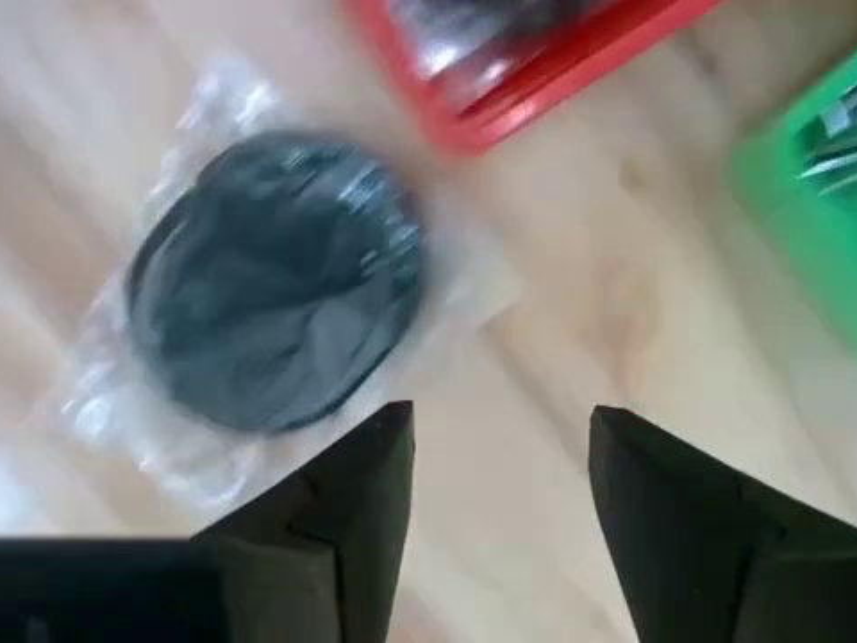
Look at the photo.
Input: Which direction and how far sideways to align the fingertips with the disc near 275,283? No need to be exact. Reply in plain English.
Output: Close to 62 mm to the left.
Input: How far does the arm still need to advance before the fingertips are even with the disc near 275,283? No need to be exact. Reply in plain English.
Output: Something like 69 mm.
